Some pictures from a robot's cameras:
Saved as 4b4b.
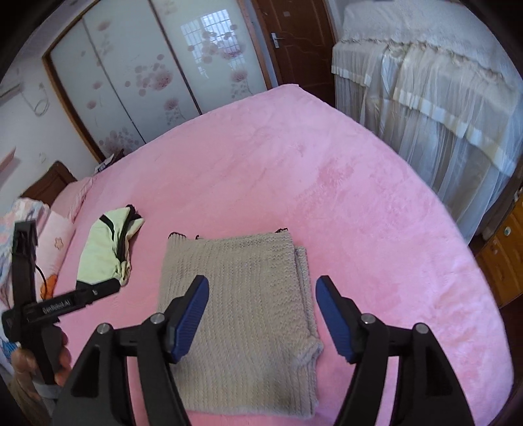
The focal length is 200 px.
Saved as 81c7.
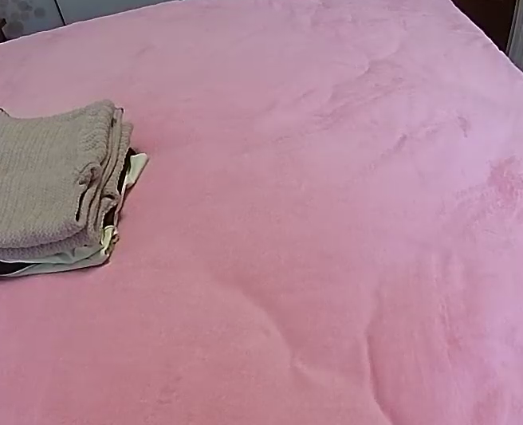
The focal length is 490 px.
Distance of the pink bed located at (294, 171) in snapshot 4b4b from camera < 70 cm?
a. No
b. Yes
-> b. Yes
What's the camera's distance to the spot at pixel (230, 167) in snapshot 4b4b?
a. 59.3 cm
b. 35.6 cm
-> a. 59.3 cm
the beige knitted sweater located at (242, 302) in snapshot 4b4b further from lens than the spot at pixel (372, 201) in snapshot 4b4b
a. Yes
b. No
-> b. No
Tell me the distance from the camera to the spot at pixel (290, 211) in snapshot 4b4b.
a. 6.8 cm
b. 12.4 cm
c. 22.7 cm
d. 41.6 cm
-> d. 41.6 cm
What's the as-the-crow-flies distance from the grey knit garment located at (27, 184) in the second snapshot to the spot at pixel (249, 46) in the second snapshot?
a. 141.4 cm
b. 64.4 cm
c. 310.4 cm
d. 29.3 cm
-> b. 64.4 cm
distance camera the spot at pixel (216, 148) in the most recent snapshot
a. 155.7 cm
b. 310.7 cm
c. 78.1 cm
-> c. 78.1 cm
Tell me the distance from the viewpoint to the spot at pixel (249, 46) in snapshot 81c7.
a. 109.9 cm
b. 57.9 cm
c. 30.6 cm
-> a. 109.9 cm
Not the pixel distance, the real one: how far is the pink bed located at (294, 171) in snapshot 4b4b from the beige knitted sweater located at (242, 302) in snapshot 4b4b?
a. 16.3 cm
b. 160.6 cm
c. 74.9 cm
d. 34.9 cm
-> d. 34.9 cm
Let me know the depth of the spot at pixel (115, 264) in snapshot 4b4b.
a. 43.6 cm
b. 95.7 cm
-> a. 43.6 cm
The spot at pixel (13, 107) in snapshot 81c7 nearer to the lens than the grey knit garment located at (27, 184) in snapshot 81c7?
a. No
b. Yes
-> a. No
